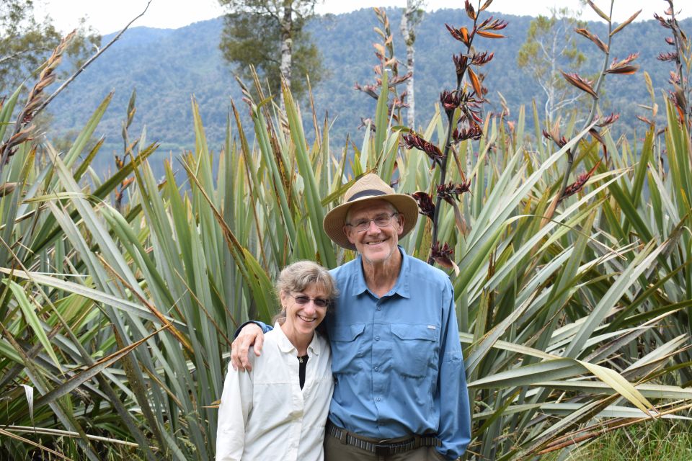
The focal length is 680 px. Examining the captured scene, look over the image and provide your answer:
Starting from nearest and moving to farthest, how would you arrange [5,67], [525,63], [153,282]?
[153,282]
[5,67]
[525,63]

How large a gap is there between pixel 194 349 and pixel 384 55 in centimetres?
193

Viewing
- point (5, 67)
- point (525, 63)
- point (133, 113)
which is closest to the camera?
point (133, 113)

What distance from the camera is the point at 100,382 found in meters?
2.35

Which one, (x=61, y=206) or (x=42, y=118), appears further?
(x=42, y=118)

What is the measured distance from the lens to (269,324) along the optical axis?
239 cm

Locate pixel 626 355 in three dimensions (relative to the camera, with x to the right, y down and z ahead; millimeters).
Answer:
(1506, 672, 3656)

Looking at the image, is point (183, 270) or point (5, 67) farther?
point (5, 67)

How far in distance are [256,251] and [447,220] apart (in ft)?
2.63

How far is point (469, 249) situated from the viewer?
2504mm

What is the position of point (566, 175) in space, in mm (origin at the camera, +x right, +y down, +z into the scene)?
(841, -210, 2588)

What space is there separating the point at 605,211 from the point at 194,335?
2.14 m

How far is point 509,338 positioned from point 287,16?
2501 cm

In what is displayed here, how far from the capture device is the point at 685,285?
3287 mm

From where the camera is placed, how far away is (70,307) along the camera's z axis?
2.80m

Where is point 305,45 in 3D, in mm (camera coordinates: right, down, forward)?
(-2019, -9330, 34312)

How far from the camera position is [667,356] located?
2305mm

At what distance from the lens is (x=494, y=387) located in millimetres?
2211

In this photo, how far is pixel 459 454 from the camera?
203 centimetres

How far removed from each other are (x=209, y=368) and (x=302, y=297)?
1.88 feet

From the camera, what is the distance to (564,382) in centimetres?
214

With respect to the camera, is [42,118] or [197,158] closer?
[197,158]

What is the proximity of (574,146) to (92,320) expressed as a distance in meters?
2.44
